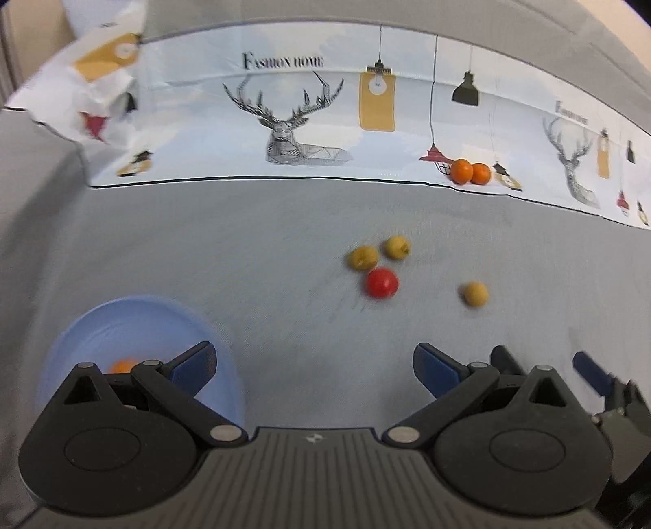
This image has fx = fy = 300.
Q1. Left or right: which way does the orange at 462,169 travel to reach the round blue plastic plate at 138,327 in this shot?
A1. left

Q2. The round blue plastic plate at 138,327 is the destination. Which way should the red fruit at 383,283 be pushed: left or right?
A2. left

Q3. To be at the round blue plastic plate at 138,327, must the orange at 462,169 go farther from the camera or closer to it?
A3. closer

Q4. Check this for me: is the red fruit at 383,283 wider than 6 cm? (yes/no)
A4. no

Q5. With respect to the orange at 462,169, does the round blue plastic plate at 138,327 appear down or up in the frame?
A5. down

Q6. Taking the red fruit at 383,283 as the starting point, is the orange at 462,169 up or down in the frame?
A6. up

